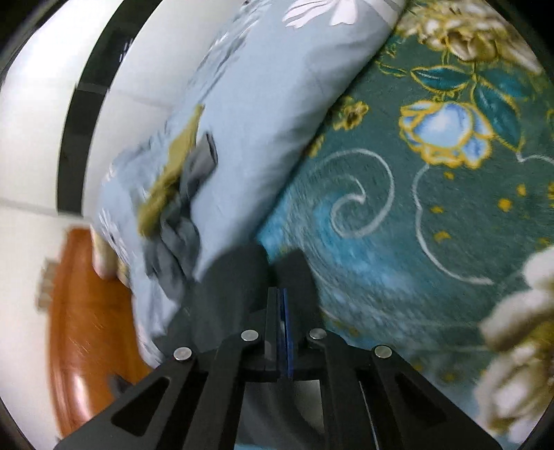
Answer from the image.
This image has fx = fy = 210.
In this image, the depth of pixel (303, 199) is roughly 21.6 cm.
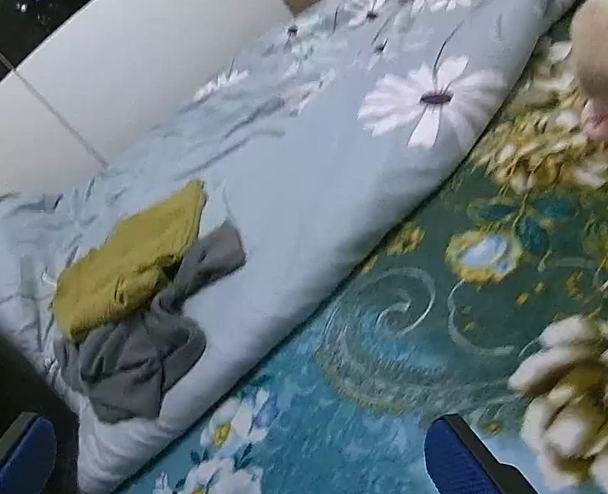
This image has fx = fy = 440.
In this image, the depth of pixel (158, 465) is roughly 45.5 cm.
